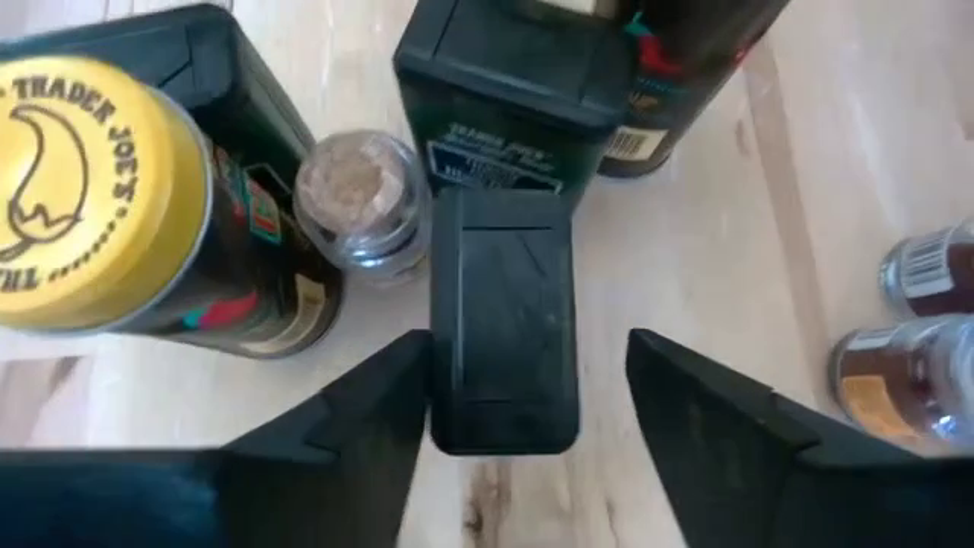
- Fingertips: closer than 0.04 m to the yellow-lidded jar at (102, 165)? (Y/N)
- N.
